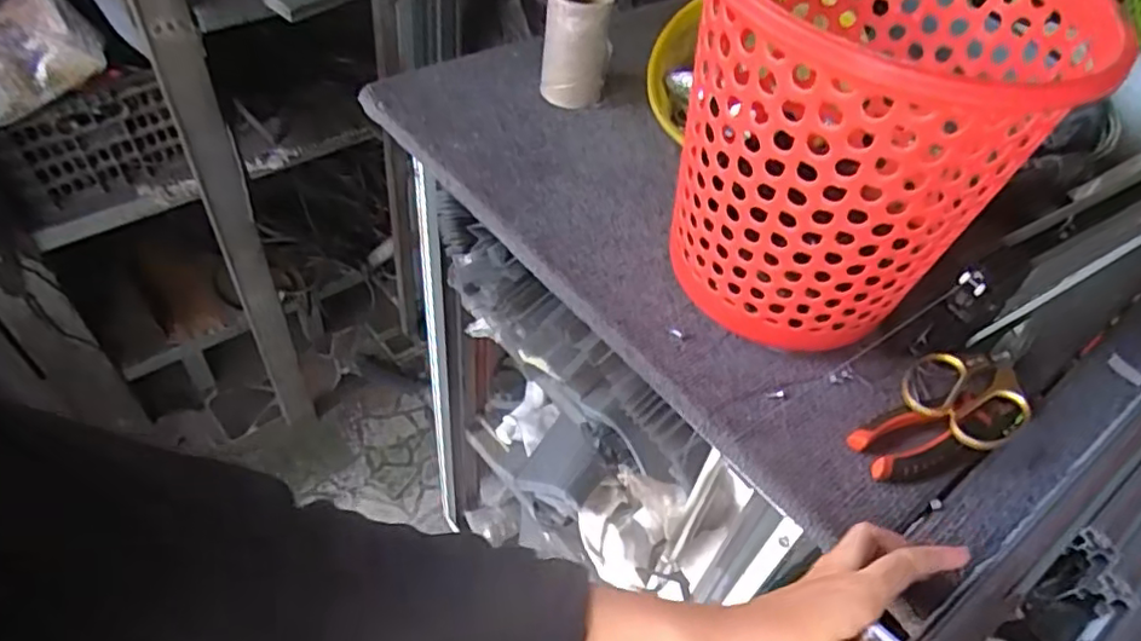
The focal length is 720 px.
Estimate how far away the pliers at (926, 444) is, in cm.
51.6
